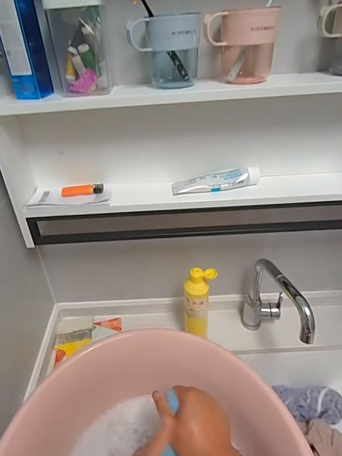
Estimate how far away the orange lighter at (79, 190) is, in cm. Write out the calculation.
Endpoints: (60, 192), (104, 188)
Physical size ≈ 8.6 cm
Apparent size = √((104 − 60)² + (192 − 188)²) = 44 px
Focal length ≈ 300 px
Distance from the camera = focal length × physical size / apparent size = 300 × 8.6 / 44 = 58.6 cm
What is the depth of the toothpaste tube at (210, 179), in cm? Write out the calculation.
Endpoints: (171, 188), (260, 175)
Physical size ≈ 17.2 cm
Apparent size = √((260 − 171)² + (188 − 175)²) = 90 px
Distance from the camera = focal length × physical size / apparent size = 300 × 17.2 / 90 = 57.3 cm
